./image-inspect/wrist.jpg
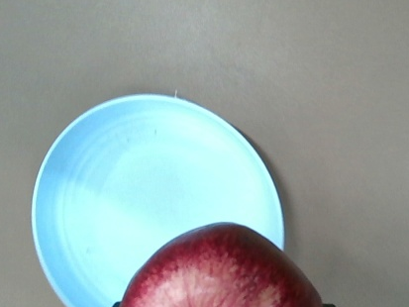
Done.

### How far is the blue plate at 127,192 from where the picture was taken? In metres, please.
0.32 meters

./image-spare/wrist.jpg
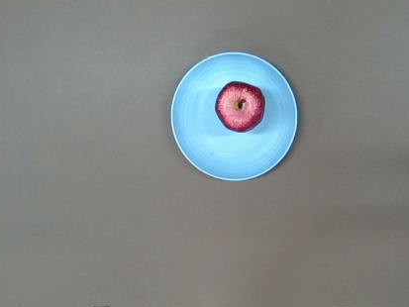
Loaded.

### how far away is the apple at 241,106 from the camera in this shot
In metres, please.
0.55 meters

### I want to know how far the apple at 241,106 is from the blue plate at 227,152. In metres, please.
0.11 meters

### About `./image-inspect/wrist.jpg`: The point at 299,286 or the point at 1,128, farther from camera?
the point at 1,128

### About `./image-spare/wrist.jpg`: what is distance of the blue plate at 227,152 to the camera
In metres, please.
0.63 meters

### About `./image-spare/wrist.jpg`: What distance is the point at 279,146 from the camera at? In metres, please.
0.61 meters

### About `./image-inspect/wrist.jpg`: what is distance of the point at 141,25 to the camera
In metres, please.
0.31 meters

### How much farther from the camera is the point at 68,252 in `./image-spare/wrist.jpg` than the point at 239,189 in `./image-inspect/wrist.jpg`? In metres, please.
0.42 meters

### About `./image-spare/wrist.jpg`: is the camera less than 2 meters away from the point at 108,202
yes

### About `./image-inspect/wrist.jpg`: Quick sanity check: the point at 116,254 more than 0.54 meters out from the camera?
no

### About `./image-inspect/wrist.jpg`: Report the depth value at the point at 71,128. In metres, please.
0.30 meters

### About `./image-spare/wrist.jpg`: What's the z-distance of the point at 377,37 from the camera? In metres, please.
0.58 meters

